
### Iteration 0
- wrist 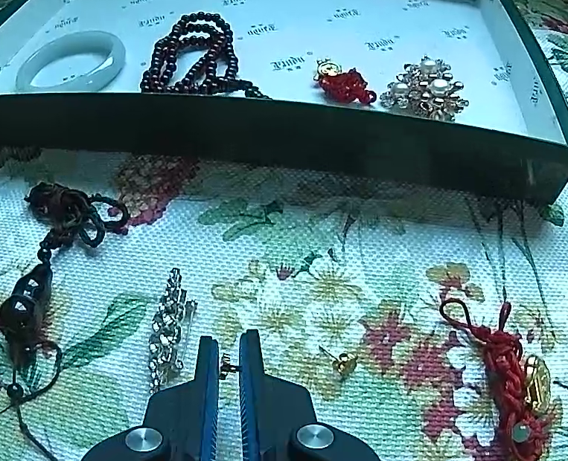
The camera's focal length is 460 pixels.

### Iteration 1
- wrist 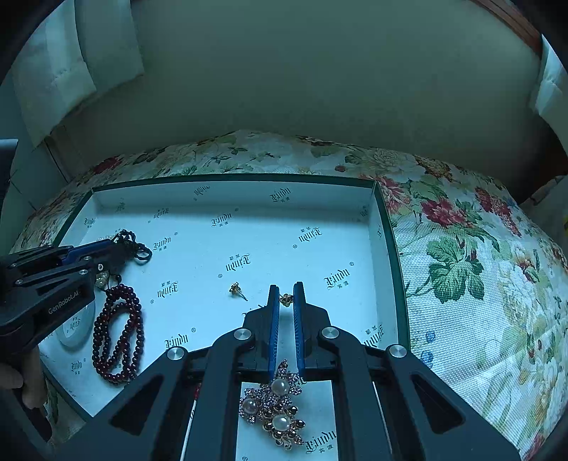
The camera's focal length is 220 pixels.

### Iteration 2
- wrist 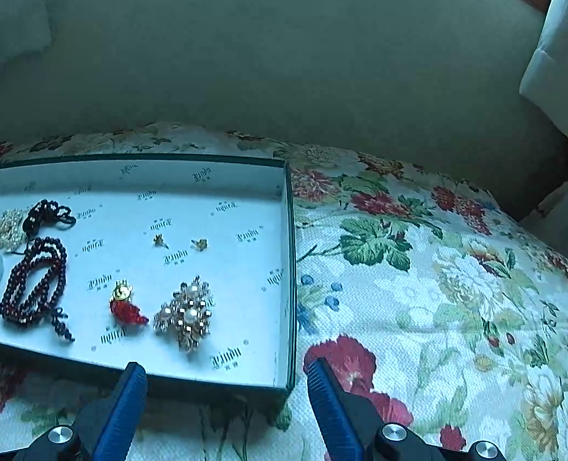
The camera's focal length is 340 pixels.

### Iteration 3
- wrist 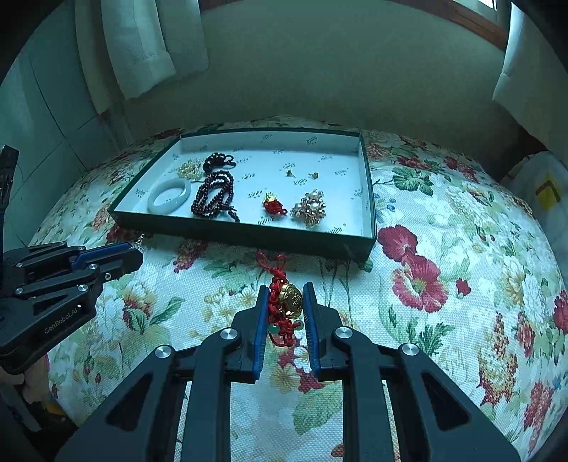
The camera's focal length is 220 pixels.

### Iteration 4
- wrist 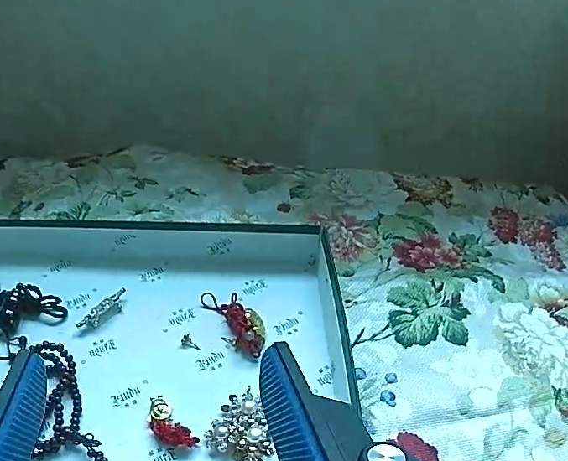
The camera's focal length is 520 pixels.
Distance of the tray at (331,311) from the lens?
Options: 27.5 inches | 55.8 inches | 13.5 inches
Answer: 13.5 inches
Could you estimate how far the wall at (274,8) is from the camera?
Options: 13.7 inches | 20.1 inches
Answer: 20.1 inches
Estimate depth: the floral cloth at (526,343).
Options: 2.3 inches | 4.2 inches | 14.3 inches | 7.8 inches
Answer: 14.3 inches
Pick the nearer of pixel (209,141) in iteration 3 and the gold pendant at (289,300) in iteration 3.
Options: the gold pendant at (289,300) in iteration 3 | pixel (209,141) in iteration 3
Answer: the gold pendant at (289,300) in iteration 3
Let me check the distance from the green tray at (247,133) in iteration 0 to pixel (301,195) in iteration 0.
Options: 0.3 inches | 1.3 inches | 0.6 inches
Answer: 1.3 inches
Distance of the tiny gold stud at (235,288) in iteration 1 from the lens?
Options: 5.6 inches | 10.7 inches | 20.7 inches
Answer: 5.6 inches
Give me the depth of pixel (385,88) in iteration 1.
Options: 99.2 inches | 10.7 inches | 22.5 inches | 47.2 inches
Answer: 10.7 inches
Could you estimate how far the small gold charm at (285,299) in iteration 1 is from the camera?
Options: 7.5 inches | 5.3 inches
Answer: 5.3 inches
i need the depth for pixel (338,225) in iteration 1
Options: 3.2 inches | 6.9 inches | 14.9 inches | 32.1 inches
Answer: 6.9 inches
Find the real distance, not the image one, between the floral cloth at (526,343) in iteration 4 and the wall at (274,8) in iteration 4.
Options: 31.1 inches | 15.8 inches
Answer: 15.8 inches
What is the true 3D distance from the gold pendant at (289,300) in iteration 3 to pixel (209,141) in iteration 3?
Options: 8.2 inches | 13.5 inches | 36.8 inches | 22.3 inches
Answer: 13.5 inches
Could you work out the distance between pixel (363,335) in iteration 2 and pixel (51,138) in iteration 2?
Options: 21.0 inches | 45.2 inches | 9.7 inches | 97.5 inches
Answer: 21.0 inches
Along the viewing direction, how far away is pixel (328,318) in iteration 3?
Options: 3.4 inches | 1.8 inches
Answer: 3.4 inches
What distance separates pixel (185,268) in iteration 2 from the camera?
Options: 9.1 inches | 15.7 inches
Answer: 9.1 inches
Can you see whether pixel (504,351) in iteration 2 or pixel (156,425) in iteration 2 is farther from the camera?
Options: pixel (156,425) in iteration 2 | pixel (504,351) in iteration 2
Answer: pixel (504,351) in iteration 2
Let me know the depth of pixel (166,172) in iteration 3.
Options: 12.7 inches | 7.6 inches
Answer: 12.7 inches
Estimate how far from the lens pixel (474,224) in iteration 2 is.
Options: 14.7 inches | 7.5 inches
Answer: 14.7 inches
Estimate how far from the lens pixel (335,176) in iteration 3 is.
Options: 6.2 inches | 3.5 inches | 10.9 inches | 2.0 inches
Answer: 10.9 inches
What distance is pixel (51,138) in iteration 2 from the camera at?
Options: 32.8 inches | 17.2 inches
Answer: 17.2 inches
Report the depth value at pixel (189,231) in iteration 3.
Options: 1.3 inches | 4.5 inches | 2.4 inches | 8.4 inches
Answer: 8.4 inches
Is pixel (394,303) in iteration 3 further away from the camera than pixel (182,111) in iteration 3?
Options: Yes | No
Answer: No
